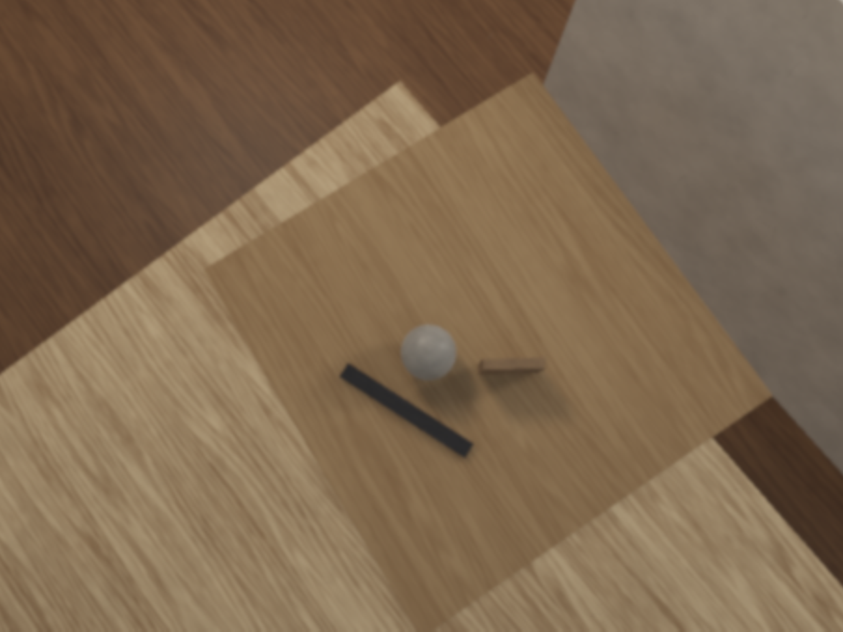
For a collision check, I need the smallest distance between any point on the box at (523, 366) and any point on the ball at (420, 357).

2.6 centimeters

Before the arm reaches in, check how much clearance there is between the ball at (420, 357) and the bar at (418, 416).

2.8 centimeters

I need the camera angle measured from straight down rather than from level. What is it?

10 degrees

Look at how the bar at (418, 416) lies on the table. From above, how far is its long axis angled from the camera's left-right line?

32 degrees

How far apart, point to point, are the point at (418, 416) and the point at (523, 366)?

12.2 centimeters

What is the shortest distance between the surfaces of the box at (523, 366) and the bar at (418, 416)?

6.3 centimeters

